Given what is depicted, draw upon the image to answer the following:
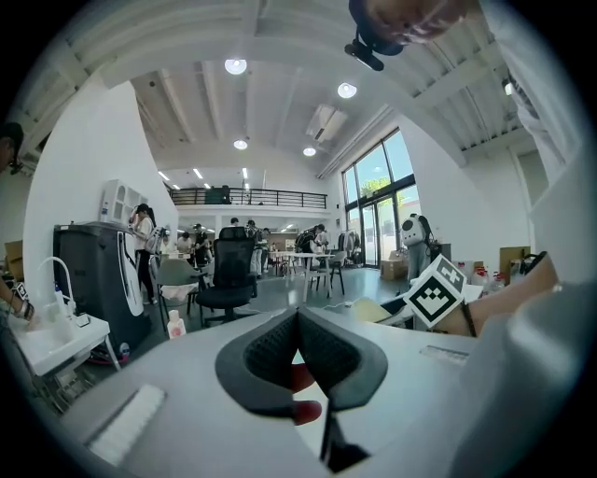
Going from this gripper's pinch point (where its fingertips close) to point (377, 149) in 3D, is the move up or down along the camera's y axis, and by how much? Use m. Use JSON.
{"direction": "up", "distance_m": 3.165}

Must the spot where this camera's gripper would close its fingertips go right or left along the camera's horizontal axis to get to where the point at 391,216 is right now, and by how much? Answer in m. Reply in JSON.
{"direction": "right", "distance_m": 2.922}

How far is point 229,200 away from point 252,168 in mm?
1760

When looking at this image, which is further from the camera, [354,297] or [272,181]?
[272,181]

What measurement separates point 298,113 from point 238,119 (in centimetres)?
238.8

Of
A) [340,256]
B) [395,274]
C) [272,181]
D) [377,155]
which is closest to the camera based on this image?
[340,256]

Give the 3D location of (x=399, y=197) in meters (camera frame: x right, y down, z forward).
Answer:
(3.036, -1.234, 3.601)

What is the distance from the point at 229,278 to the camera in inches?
57.78

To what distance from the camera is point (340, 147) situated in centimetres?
483.9

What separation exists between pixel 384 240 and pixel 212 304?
4.823m

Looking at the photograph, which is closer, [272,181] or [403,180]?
[403,180]

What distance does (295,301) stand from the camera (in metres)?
2.130

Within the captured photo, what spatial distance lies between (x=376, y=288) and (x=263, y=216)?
197.62 inches

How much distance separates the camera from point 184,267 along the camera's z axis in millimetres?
1098

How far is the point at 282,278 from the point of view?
372.3cm

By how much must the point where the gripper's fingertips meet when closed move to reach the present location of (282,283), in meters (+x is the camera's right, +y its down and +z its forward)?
(-0.388, 1.003, 3.106)

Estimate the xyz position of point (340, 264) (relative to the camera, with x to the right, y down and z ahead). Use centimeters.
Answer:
(75.0, 46.0, 239.7)

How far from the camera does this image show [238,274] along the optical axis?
1.494 m

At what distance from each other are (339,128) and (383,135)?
1.606m

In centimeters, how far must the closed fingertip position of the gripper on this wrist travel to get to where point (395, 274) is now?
386.1

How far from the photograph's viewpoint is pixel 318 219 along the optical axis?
703.1 cm

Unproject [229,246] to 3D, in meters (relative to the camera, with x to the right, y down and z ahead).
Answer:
(-0.793, 0.097, 1.539)

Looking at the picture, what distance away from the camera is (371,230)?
4.714m

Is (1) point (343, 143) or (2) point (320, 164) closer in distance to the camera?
(1) point (343, 143)

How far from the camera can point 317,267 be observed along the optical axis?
115.11 inches

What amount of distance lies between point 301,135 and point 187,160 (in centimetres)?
508.7

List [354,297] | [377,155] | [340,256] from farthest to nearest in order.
[377,155]
[340,256]
[354,297]
